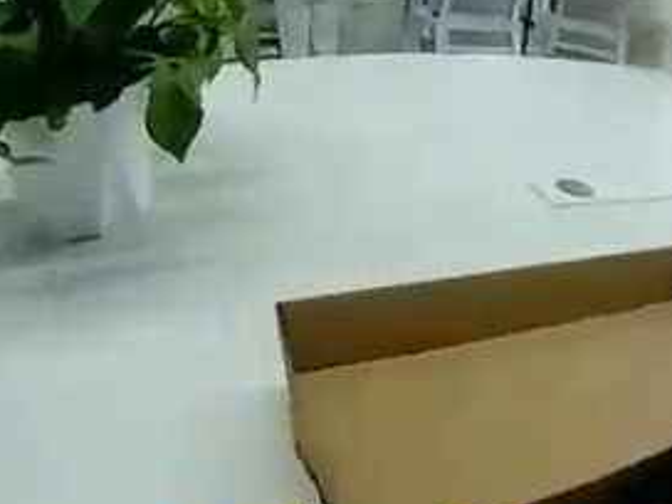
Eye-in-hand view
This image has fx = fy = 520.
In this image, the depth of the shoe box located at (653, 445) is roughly 15.2 centimeters.
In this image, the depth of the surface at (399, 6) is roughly 275.6 centimeters.
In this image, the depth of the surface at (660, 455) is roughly 15.0 centimeters.
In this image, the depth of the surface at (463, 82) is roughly 81.0 centimeters.
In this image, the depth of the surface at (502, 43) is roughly 248.6 centimeters.
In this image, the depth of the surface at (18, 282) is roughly 38.6 centimeters.
